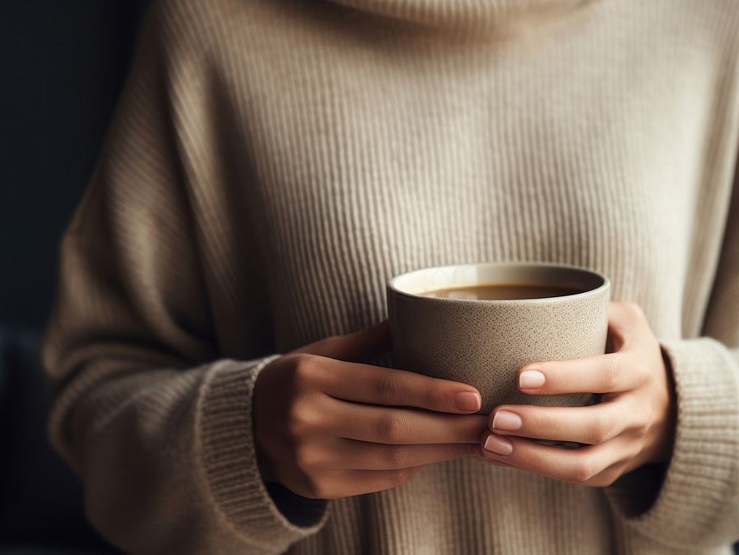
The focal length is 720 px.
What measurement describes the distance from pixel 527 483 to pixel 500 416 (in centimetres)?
25

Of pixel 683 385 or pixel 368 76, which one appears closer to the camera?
pixel 683 385

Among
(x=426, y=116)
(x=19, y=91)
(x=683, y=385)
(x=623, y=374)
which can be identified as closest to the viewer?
(x=623, y=374)

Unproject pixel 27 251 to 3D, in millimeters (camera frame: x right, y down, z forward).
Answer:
(-997, -75, 2135)

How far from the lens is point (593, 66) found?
0.71m

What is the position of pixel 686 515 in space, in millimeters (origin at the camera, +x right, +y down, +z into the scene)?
(269, 202, 610)

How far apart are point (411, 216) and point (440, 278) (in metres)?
0.15

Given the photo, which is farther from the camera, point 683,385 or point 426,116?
point 426,116

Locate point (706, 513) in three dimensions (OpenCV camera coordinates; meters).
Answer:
(0.29, 0.20, 0.62)

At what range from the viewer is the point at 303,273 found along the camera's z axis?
26.4 inches

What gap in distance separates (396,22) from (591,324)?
1.29ft

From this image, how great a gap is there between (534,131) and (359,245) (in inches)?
8.1

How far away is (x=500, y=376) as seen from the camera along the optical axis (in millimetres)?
434

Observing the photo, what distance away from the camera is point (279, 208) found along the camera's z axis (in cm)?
69

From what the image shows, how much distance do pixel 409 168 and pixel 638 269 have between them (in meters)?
0.23

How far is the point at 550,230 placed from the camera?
659 mm

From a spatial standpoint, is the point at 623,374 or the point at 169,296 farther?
the point at 169,296

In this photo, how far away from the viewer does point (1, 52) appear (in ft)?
6.63

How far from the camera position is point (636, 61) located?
2.31 ft

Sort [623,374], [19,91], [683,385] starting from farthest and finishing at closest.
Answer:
[19,91], [683,385], [623,374]

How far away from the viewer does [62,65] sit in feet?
6.78

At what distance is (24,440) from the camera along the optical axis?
5.67 feet

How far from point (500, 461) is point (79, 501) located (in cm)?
153
